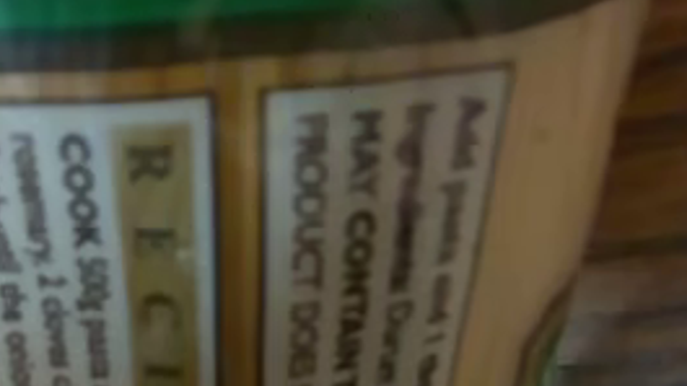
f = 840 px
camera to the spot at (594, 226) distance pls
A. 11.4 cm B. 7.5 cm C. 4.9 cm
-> B
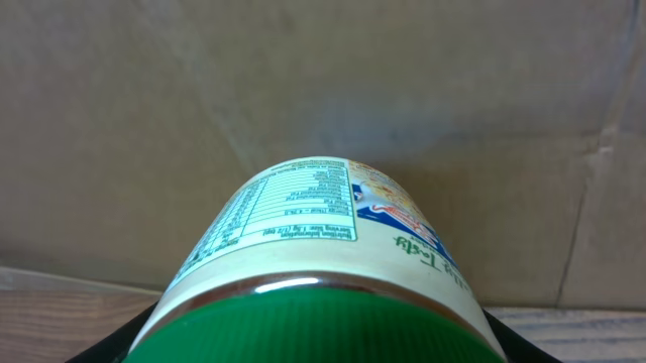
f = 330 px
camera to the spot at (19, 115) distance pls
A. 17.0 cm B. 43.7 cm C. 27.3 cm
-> A
